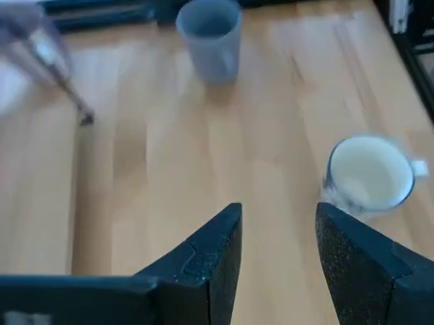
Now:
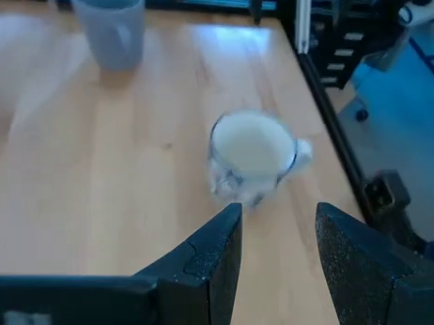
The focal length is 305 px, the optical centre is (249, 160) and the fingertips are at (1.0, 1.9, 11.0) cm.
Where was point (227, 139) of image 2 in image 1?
[344, 166]
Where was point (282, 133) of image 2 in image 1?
[397, 156]
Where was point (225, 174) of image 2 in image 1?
[346, 203]
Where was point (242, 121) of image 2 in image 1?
[357, 147]
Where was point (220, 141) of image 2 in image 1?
[338, 171]
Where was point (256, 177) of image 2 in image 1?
[378, 208]
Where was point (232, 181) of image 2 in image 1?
[352, 209]
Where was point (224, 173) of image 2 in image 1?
[345, 202]
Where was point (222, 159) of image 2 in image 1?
[343, 191]
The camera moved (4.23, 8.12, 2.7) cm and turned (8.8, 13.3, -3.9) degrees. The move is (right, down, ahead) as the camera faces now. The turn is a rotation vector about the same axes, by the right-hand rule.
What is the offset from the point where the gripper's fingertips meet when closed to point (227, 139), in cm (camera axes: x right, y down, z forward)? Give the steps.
Match in image 1: (344, 166)
Lens distortion: small
Corrected for the turn = (344, 166) rotated by (-8.8, -13.3, 3.9) degrees = (269, 216)
Shift in y = 216 - 139 = 77 px
Pixels from centre = 216 - 160 = 56 px
Depth = (focal length × move down - pixels from centre × move ahead) / shift = (305 × 8.12 - 56 × 2.7) / 77 = (2476.6 - 151.2) / 77 = 2325.4 / 77 = 30.2 cm
Right of the camera = (x - centre x) × depth / focal length = (227 - 249) × 30.2 / 305 = -2.2 cm
Down from the camera = (y - centre y) × depth / focal length = (139 - 160) × 30.2 / 305 = -2.1 cm
Offset = (right, down, depth) - fingertips = (-2.2, -2.1, 30.2) - (1.0, 1.9, 11.0) = (-3.2, -4.0, 19.2) cm
Between the fingers? no
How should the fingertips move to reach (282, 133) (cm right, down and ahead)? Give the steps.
Match in image 1: (397, 156)
Lens distortion: small
Corrected for the turn = (397, 156) rotated by (-8.8, -13.3, 3.9) degrees = (317, 209)
Shift in y = 209 - 133 = 76 px
Pixels from centre = 209 - 160 = 49 px
Depth = (focal length × move down - pixels from centre × move ahead) / shift = (305 × 8.12 - 49 × 2.7) / 76 = (2476.6 - 132.3) / 76 = 2344.3 / 76 = 30.8 cm
Right of the camera = (x - centre x) × depth / focal length = (282 - 249) × 30.8 / 305 = 3.3 cm
Down from the camera = (y - centre y) × depth / focal length = (133 - 160) × 30.8 / 305 = -2.7 cm
Offset = (right, down, depth) - fingertips = (3.3, -2.7, 30.8) - (1.0, 1.9, 11.0) = (2.3, -4.6, 19.8) cm
Between the fingers? no
